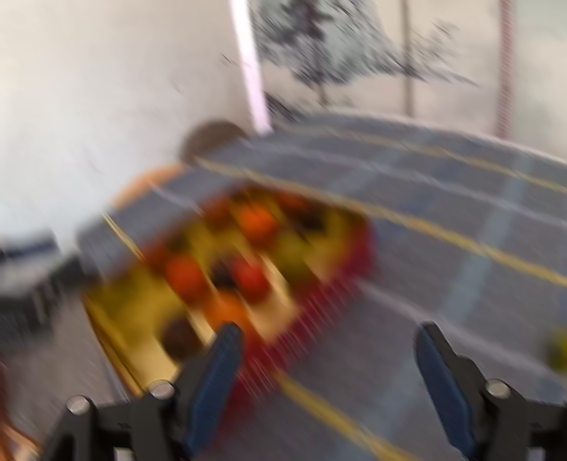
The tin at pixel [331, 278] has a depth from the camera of 0.223m.
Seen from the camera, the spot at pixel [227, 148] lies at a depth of 0.663m.
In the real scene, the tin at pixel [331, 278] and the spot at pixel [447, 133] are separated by 0.490m, point to point.
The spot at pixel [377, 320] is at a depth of 0.232m.
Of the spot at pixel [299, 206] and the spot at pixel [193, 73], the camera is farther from the spot at pixel [193, 73].
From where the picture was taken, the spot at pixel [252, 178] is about 0.498m away.
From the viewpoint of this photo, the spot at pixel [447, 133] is 0.541m away.
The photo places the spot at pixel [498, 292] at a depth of 0.220m.
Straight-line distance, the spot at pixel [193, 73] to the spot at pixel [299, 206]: 1.631m.
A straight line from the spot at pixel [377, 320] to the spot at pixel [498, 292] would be 0.115m long.
